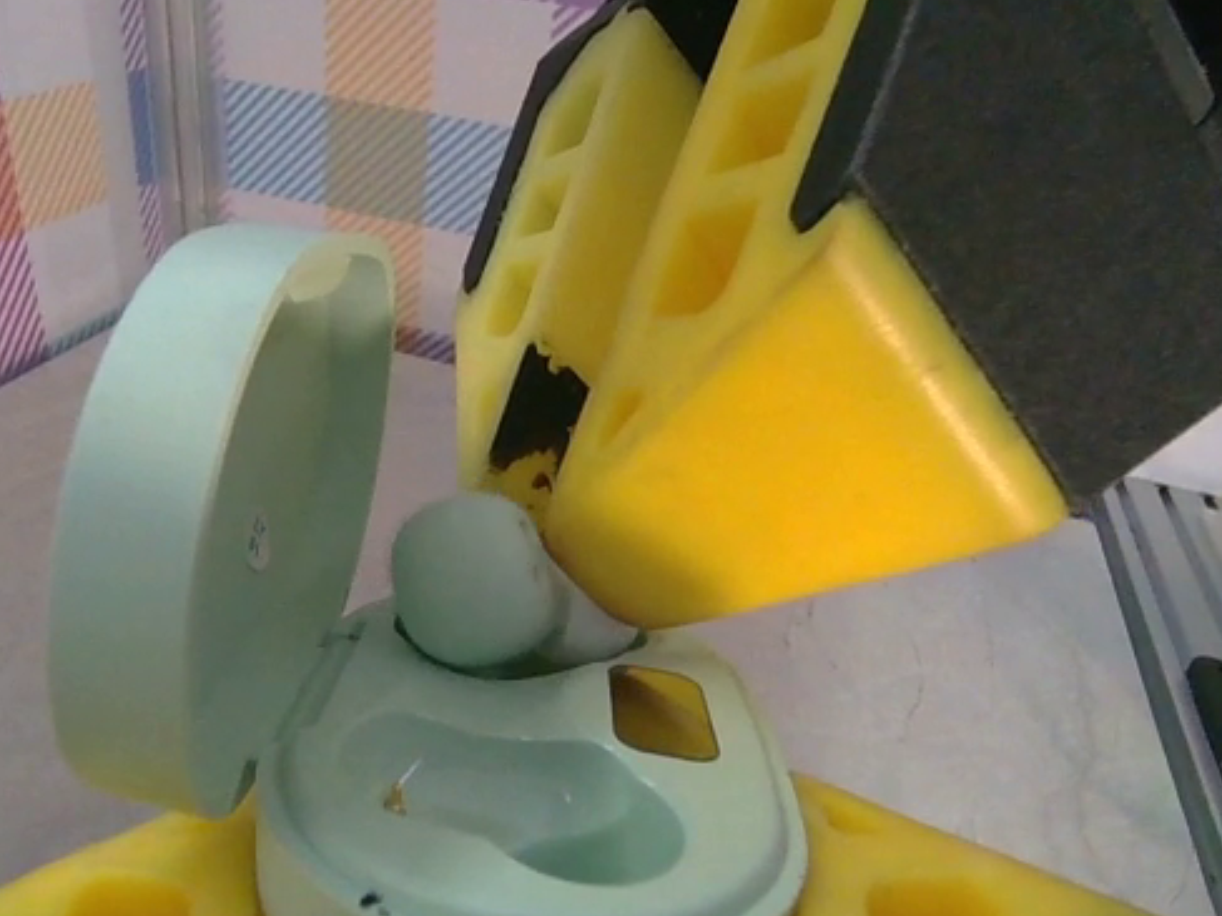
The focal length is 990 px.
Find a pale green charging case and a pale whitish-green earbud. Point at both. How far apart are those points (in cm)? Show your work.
Pale green charging case: pixel (500, 887), depth ~ 6.6 cm
Pale whitish-green earbud: pixel (483, 598), depth ~ 8.0 cm
Difference in the image plane ~ 1.7 cm
Depth difference = 8.0 - 6.6 = 1.4 cm
Straight-line distance = sqrt(difference in the image plane**2 + depth difference**2) = sqrt(1.7**2 + 1.4**2) = 2.2 cm
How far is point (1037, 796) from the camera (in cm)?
43.4
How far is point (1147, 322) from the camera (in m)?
0.078
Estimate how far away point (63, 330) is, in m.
0.738
